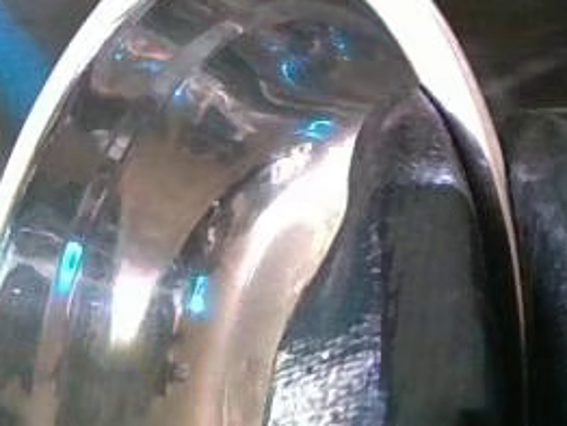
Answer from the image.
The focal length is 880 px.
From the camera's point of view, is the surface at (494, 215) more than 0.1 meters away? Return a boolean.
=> False
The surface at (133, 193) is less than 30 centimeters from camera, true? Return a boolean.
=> True
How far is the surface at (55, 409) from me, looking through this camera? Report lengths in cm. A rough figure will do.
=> 18 centimeters.
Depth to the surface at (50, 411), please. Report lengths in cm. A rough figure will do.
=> 18 centimeters.
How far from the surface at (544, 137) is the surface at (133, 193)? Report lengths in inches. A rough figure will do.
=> 4 inches.
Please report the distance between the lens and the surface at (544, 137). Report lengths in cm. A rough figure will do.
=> 8 centimeters.
